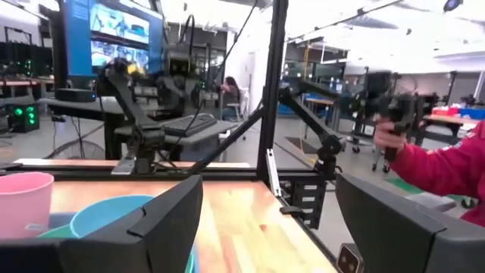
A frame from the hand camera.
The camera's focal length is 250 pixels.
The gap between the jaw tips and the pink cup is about 43.3 centimetres.
